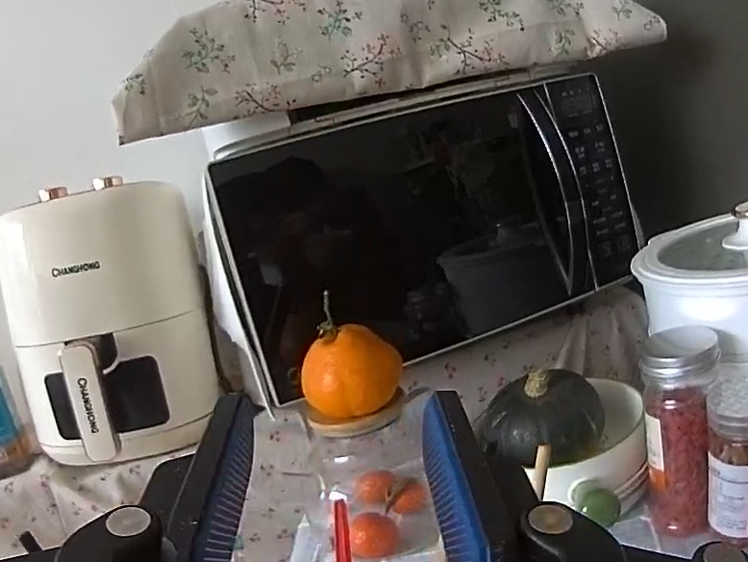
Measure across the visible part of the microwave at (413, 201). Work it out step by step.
Physical size ≈ 25.3 cm
Endpoints: (382, 103), (460, 346)
Size in the image = √((460 - 382)² + (346 - 103)²) = 255 px
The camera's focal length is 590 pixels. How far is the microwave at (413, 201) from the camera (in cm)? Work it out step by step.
Depth = focal length · physical size / size in the image = 590 · 25.3 / 255 = 58.5 cm
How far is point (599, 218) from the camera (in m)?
0.604
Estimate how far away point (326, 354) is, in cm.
43.9
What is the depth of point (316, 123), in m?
0.546
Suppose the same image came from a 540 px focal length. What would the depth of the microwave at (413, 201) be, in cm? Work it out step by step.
Depth = focal length · physical size / size in the image = 540 · 25.3 / 255 = 53.6 cm
